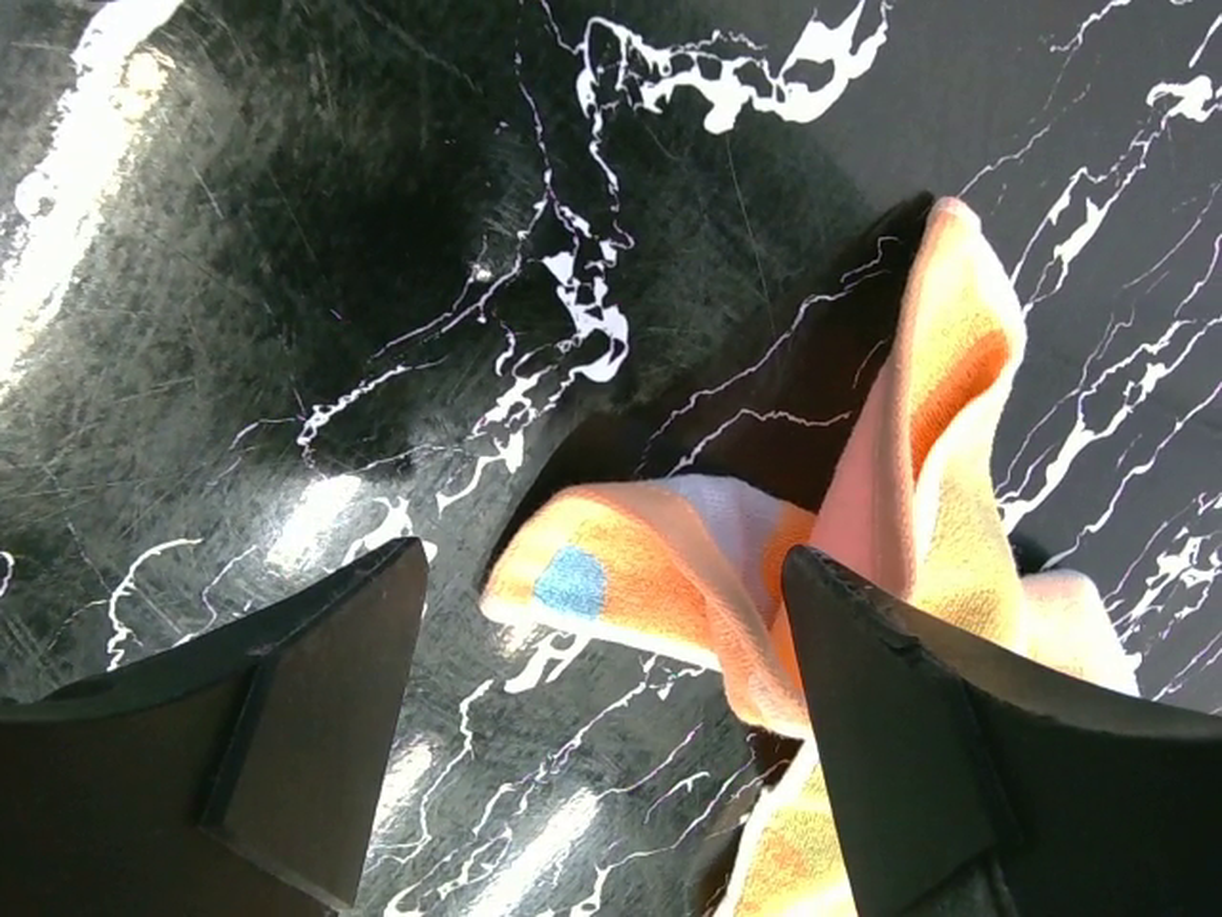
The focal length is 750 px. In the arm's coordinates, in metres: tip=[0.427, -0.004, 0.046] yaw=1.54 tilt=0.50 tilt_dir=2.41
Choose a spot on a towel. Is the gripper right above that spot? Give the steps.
Towel: pixel (646, 564)
Spot straight below the gripper: (564, 493)
Offset right in the picture ≈ 0.020 m
Offset up in the picture ≈ -0.021 m
Picture right, in the arm's axes = (cos(yaw), sin(yaw)) = (cos(1.54), sin(1.54)) = (0.031, 1.000)
Picture up, in the arm's axes = (-sin(yaw), cos(yaw)) = (-1.000, 0.031)
Move = offset right × picture right + offset up × picture up = 0.020 × (0.031, 1.000) + (-0.021) × (-1.000, 0.031) = (0.022, 0.019) m
Target = tip + move = (0.427, -0.004) + (0.022, 0.019) = (0.449, 0.015) m
Length of the move = √(0.022² + 0.019²) = 0.029 m
Lined up (within 0.02 m)? 0.029 ≥ 0.02, so no
